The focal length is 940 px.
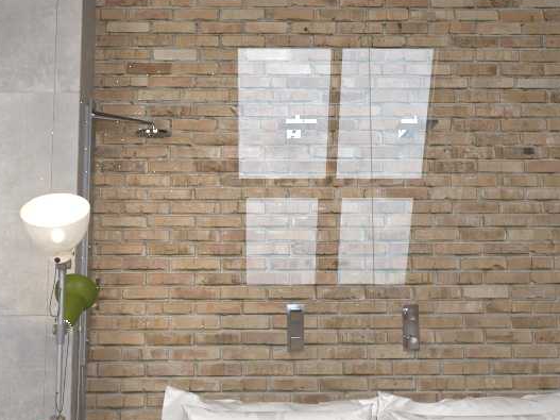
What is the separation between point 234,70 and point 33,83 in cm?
122

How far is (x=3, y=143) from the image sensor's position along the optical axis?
4.77 meters

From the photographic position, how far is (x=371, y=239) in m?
4.14

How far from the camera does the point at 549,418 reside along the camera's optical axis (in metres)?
3.61

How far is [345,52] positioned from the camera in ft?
13.9

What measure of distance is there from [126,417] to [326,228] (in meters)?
1.17

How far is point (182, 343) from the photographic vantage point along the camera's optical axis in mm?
4068

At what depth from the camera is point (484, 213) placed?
4166 millimetres

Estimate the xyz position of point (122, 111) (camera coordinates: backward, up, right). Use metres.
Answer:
(-4.16, 0.44, -0.70)

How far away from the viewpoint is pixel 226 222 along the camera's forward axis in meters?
4.13

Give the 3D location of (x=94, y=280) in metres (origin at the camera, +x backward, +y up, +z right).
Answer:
(-4.08, -0.30, -0.80)

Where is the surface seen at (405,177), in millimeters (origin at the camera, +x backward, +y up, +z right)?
(-4172, 147, 555)

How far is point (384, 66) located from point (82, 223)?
1556 mm

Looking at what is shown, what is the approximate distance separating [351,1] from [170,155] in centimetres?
108

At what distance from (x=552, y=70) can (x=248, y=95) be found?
138cm

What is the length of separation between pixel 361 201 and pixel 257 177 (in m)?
0.47

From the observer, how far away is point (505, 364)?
4102 millimetres

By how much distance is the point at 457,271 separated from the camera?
13.6 feet
